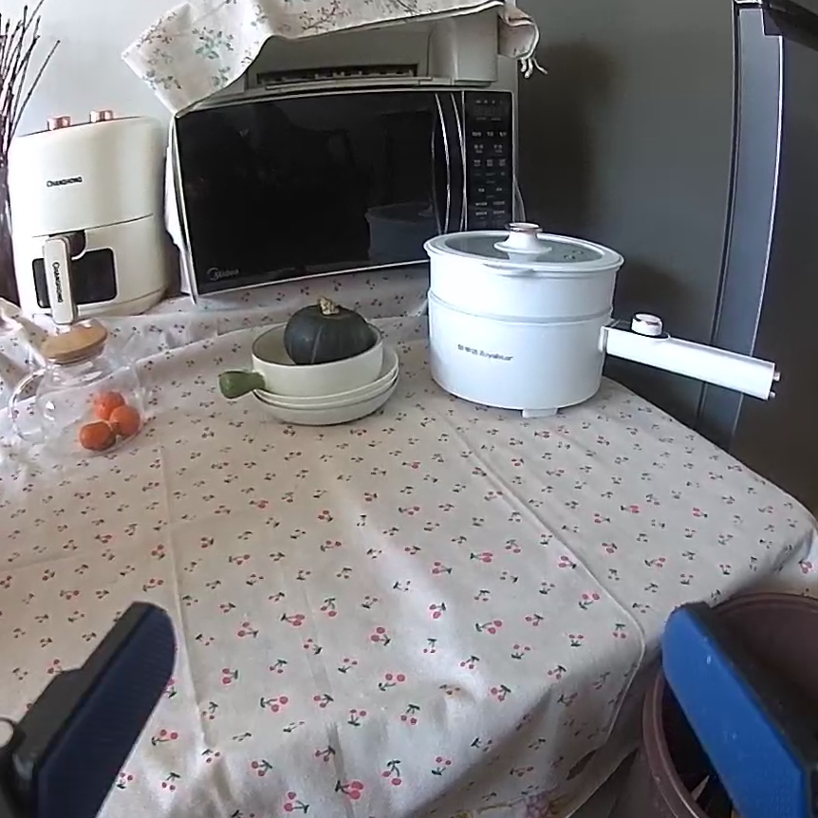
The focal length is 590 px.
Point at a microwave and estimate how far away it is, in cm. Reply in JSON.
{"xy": [328, 179], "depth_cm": 68.0}
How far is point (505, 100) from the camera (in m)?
0.685
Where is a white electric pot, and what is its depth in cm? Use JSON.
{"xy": [518, 308], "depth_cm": 59.2}
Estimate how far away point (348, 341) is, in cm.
63.8
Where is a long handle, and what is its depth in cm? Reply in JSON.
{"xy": [739, 372], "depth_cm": 55.4}
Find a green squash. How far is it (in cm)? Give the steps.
Position in the image: (318, 334)
Opposite edges: (289, 355), (361, 315)
Span in pixels = √((361 - 289)² + (355 - 315)²) = 82 px
Real span ≈ 9.4 cm
Distance = focal length × real span / span in pixels = 590 × 9.4 / 82 = 67.6 cm
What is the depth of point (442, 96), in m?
0.661
